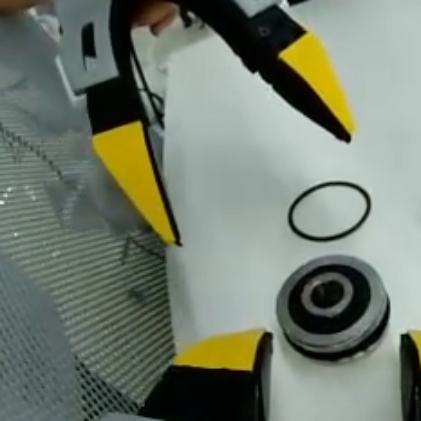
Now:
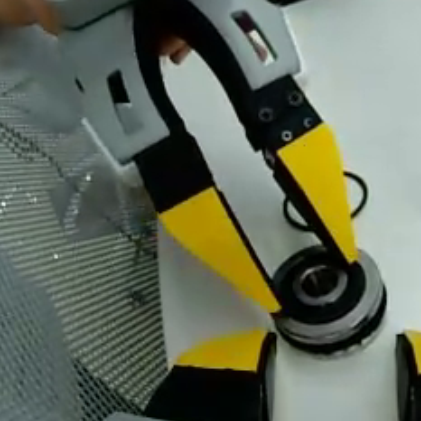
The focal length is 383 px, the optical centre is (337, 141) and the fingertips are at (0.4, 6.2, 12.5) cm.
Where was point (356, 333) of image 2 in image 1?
[362, 343]
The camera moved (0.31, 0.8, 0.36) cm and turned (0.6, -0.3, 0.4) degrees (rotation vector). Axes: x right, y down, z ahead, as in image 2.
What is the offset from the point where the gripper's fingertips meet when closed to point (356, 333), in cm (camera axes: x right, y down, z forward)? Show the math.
Match in image 1: (362, 343)
Lens distortion: too large to triangulate
Depth by eye ≈ 11.6 cm
Right of the camera ≈ 0.7 cm
Down from the camera ≈ 6.4 cm
Offset = (right, down, depth) - fingertips = (0.7, 6.4, 11.6) - (0.4, 6.2, 12.5) = (0.3, 0.2, -0.9) cm
If I closed now, would that point be between the fingertips? yes
